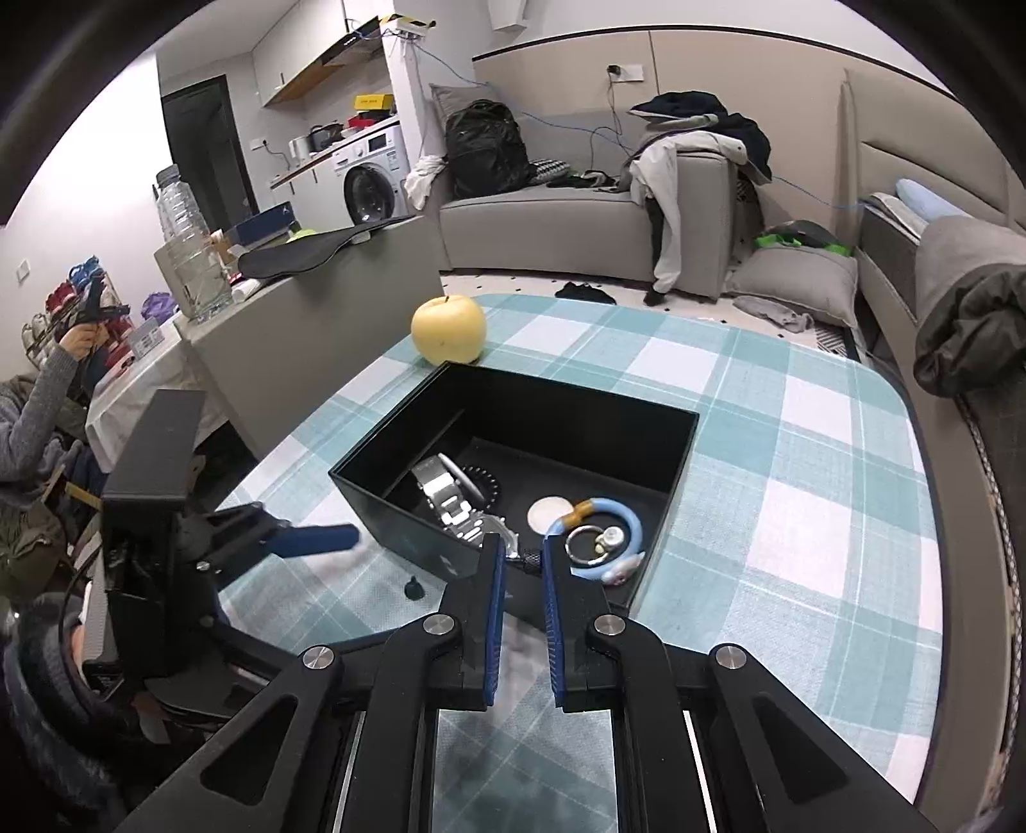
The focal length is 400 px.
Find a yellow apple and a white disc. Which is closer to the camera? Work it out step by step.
Yellow apple: at (450, 325), depth ≈ 35.3 cm
White disc: at (546, 510), depth ≈ 25.0 cm
Compare the depths: 25.0 < 35.3
Closer: white disc
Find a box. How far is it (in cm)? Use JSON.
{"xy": [546, 437], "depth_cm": 27.0}
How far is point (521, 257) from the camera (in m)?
1.44
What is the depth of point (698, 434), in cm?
28.6
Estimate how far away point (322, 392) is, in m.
0.45
